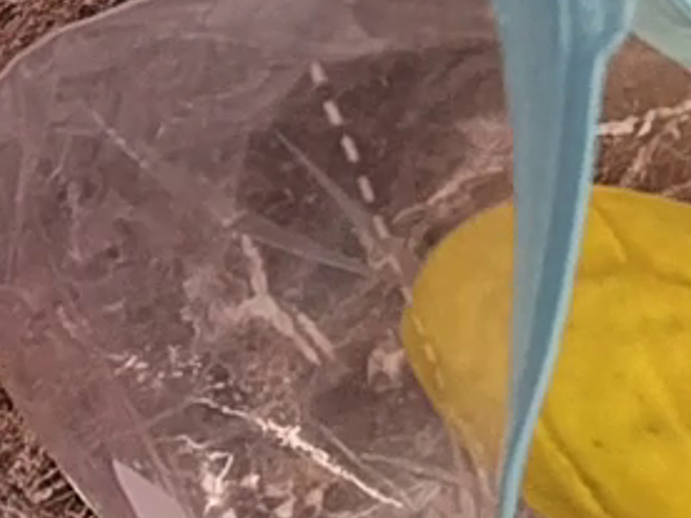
What's the depth of the spot at pixel (x=461, y=118) in this frame?
a. 5.8 in
b. 20.6 in
c. 38.7 in
d. 11.0 in
d
Estimate the distance that separates the spot at pixel (x=461, y=118) and the spot at pixel (x=196, y=131).
a. 1.7 in
b. 3.4 in
b
I want to know how far the spot at pixel (x=26, y=126) is from the camera.
a. 16.6 in
b. 10.5 in
b
In three-dimensional space, how far apart are the spot at pixel (x=349, y=334) and the spot at pixel (x=364, y=426)?
a. 1.1 in
b. 0.7 in
c. 1.8 in
a
Estimate the distance that separates the spot at pixel (x=71, y=26) and the spot at pixel (x=469, y=181).
a. 5.6 in
b. 23.9 in
c. 11.6 in
d. 2.7 in
a
Depth to the spot at pixel (x=469, y=181), please.
a. 21.0 in
b. 5.6 in
c. 10.9 in
c
